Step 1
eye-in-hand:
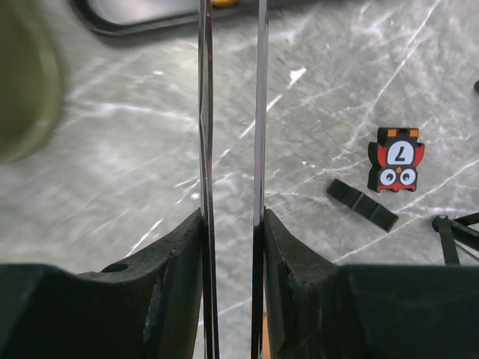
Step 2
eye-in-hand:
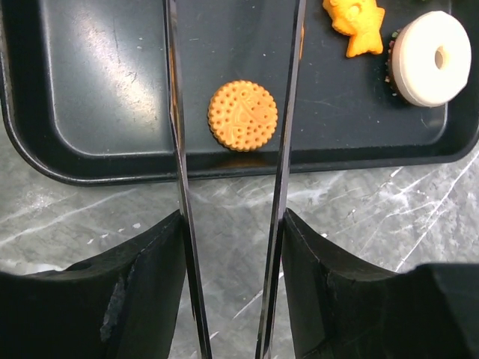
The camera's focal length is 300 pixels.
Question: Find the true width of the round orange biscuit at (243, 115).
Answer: 1.9 inches.

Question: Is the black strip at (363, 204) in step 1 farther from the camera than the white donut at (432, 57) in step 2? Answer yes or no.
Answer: Yes.

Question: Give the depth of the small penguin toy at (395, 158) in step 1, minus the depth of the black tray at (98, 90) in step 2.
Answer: 5.2 inches.

